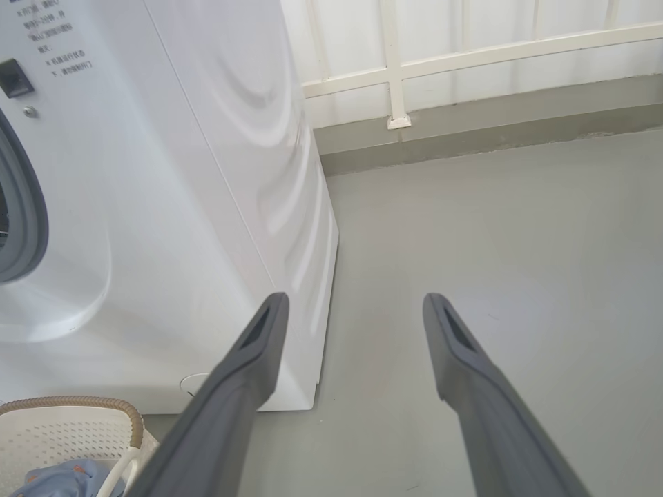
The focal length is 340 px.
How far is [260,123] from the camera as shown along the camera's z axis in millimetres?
372

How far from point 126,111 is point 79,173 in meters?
0.09

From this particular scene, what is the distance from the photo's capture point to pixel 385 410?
44.5 cm

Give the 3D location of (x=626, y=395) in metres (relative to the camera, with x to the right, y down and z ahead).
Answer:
(0.356, 0.179, 0.382)

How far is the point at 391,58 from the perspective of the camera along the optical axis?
86.2cm

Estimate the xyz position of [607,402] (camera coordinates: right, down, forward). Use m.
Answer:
(0.331, 0.186, 0.382)

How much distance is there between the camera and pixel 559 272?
545 mm

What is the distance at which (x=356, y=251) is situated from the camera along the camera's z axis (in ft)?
2.33

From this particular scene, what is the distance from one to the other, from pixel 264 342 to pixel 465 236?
65.4 cm

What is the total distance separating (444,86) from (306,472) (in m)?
1.05

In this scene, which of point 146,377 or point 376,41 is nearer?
point 146,377

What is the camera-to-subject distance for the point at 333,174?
3.266 feet

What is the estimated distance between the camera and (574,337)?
0.46m

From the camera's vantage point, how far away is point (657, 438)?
340 millimetres

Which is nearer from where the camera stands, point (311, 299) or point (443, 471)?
point (443, 471)

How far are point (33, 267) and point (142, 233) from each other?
0.17m

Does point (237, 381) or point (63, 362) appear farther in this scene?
point (63, 362)
